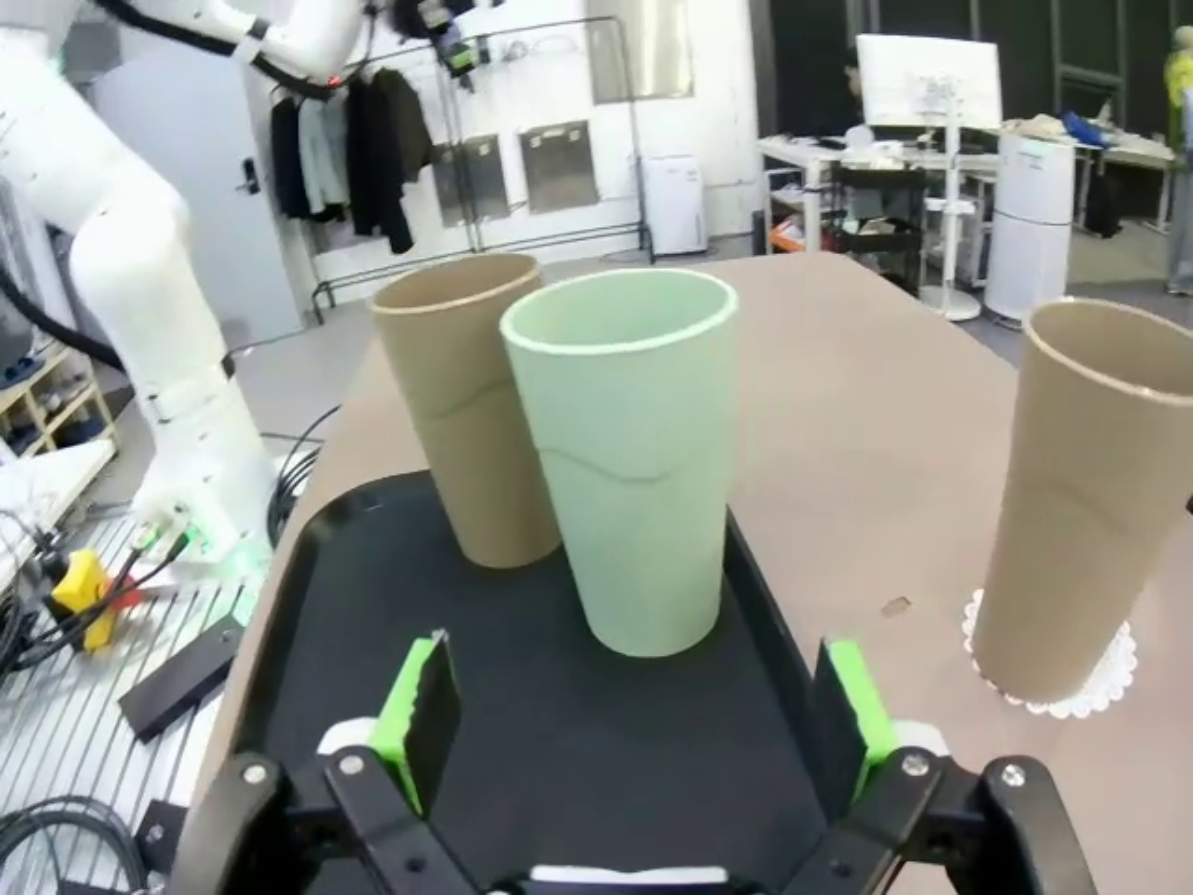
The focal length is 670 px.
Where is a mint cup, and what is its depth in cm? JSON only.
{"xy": [623, 358], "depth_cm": 20.6}
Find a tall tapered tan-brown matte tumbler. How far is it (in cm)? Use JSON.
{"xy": [1100, 480], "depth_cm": 17.0}
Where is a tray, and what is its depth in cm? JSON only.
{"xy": [593, 756], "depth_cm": 25.9}
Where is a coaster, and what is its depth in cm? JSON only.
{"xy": [1108, 685], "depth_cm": 23.5}
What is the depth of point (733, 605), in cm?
32.3
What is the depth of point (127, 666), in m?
0.527
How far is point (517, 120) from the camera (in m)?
3.595
